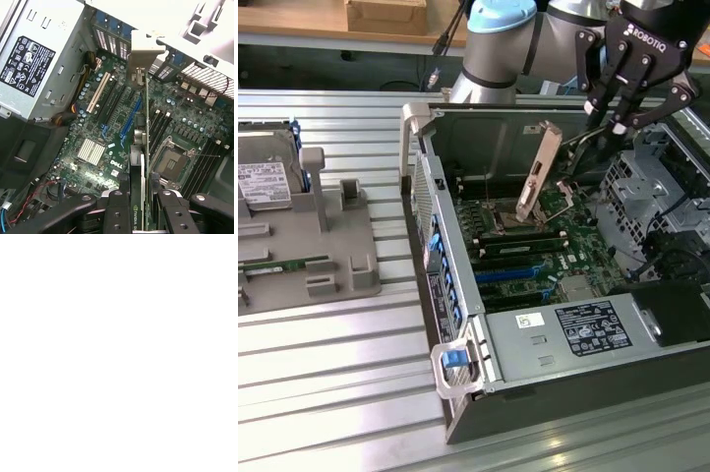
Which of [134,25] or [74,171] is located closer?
[134,25]

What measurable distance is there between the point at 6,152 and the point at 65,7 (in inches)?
7.84

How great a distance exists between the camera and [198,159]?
0.381 meters

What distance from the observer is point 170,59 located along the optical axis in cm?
27.6

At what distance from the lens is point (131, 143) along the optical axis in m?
0.384

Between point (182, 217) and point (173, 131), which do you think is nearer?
point (182, 217)

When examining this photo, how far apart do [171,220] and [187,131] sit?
1.049ft

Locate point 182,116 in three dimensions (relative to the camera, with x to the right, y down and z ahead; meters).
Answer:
(0.135, -0.001, 0.383)

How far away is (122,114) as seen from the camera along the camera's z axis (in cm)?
38.7

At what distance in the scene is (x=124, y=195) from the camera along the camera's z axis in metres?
0.113

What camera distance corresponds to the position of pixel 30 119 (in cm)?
25.6

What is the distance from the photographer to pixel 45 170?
353 mm

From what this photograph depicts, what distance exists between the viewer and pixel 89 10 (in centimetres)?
26.2

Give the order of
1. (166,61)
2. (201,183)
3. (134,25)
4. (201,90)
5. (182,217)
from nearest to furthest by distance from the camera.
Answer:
(182,217)
(134,25)
(166,61)
(201,90)
(201,183)

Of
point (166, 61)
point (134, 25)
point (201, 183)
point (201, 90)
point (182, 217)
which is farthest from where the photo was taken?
point (201, 183)

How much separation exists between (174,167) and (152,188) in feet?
0.900

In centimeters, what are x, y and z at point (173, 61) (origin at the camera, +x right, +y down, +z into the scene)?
(8.3, -8.1, 27.6)

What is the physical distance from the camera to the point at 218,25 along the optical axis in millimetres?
395

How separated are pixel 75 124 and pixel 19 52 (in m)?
0.175

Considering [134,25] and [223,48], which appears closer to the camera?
[134,25]

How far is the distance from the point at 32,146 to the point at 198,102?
311 millimetres

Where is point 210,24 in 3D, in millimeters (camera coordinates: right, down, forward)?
(190, -189, 379)

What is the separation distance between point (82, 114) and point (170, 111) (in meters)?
0.176
